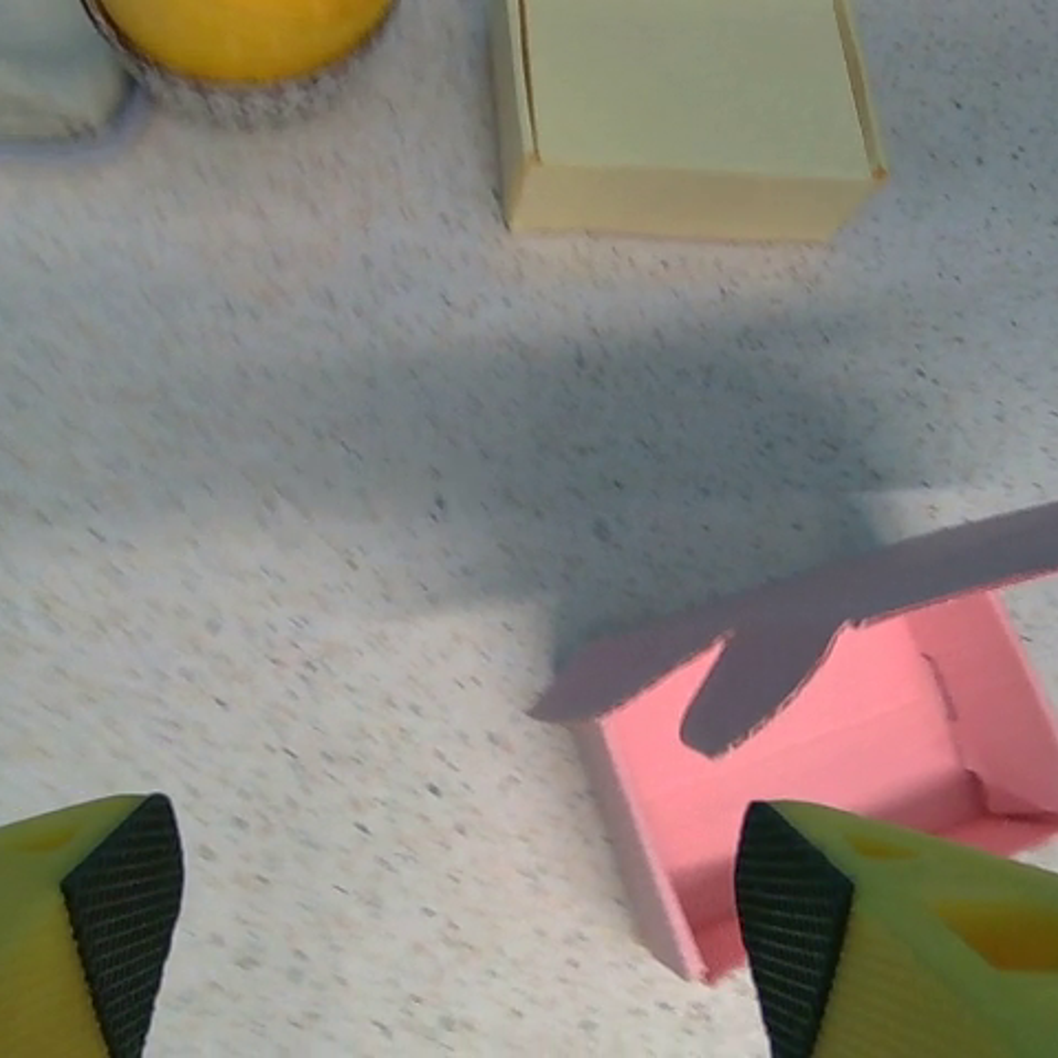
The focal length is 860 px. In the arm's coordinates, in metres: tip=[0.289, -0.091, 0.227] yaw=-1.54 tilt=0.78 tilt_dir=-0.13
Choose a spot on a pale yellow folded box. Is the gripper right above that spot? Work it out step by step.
Pale yellow folded box: at (677, 113)
Spot straight below the gripper: (366, 807)
Error right in the picture ≈ 0.113 m
Error up in the picture ≈ 0.264 m
Picture right, in the arm's axes = (cos(yaw), sin(yaw)) = (cos(-1.54), sin(-1.54)) = (0.031, -1.000)
Picture up, in the arm's axes = (-sin(yaw), cos(yaw)) = (1.000, 0.031)
Move = error right × picture right + error up × picture up = 0.113 × (0.031, -1.000) + 0.264 × (1.000, 0.031) = (0.268, -0.105) m
Goal = tip + move = (0.289, -0.091) + (0.268, -0.105) = (0.557, -0.196) m
Length of the move = √(0.268² + (-0.105)²) = 0.288 m
Lined up (within 0.02 m)? 0.288 ≥ 0.02, so no
